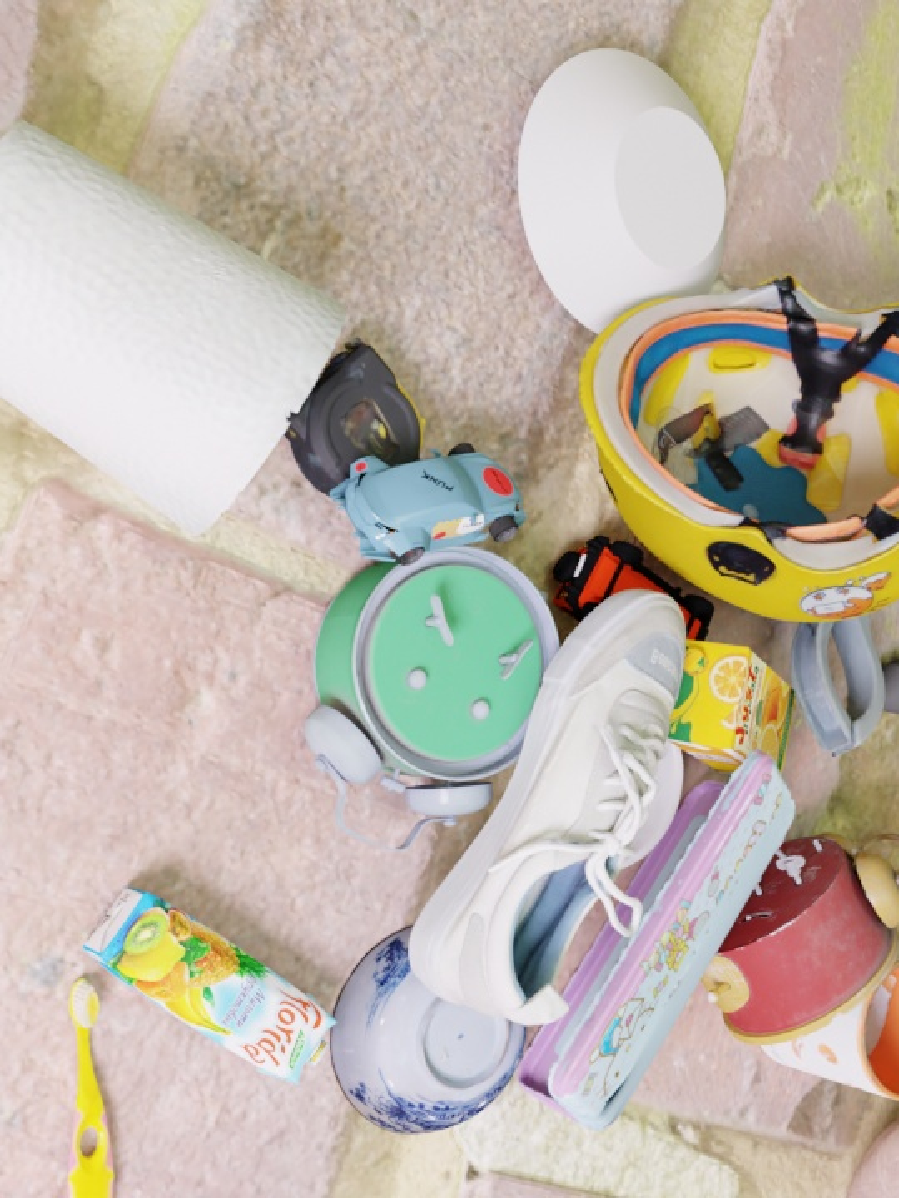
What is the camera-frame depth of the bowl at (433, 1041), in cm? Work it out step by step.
Edges: (349, 974), (493, 1101)
Real span across the line of sight ~ 10.2 cm
Span in the image = sqrt((493 - 349)**2 + (1101 - 974)**2) = 192 px
Focal length ~ 1530 px
Distance from the camera = focal length * real span / span in the image = 1530 * 10.2 / 192 = 81.3 cm
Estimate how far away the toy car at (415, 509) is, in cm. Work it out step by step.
Edges: (347, 517), (515, 484)
Real span across the line of sight ~ 8.8 cm
Span in the image = sqrt((515 - 347)**2 + (517 - 484)**2) = 171 px
Distance from the camera = focal length * real span / span in the image = 1530 * 8.8 / 171 = 78.7 cm
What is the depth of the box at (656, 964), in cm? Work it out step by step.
Edges: (772, 758), (557, 1109)
Real span across the line of sight ~ 22.6 cm
Span in the image = sqrt((772 - 557)**2 + (1109 - 758)**2) = 412 px
Distance from the camera = focal length * real span / span in the image = 1530 * 22.6 / 412 = 83.9 cm
